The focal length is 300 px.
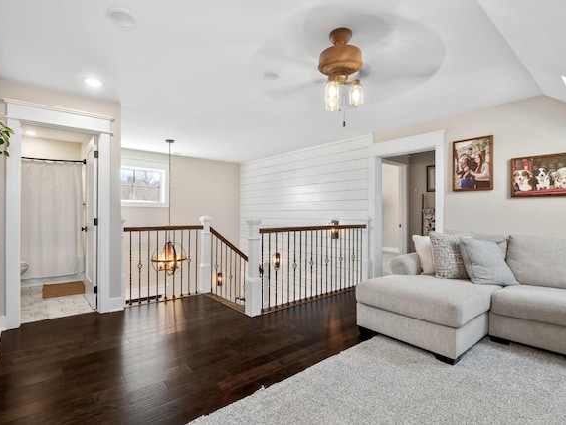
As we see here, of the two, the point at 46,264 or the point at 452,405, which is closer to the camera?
the point at 452,405

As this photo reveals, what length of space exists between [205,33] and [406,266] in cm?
282

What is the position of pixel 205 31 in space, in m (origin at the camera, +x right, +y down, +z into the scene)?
(-0.56, -1.30, 2.16)

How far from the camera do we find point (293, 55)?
2.48 metres

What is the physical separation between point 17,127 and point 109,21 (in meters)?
1.79

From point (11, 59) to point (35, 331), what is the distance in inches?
97.7

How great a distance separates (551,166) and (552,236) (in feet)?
2.43

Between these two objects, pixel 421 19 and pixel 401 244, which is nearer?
pixel 421 19

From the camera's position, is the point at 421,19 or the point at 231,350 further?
the point at 231,350

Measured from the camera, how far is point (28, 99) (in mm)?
2992

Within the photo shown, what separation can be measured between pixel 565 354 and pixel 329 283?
3.36 meters

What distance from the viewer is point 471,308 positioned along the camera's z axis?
95.2 inches

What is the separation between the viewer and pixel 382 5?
75.3 inches

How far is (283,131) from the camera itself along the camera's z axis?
4.78 meters

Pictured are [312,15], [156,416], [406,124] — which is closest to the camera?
[156,416]

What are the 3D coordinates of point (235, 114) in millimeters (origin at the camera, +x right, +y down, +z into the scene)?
(-631, -1281, 3974)

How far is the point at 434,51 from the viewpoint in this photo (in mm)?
2438

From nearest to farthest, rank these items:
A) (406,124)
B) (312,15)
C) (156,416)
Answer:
1. (156,416)
2. (312,15)
3. (406,124)

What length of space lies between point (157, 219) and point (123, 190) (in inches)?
35.0

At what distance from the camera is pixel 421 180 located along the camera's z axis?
605 centimetres

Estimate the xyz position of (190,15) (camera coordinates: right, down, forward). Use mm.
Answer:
(-612, -1298, 1983)

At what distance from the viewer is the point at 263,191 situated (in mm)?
7003

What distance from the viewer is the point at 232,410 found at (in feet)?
5.64
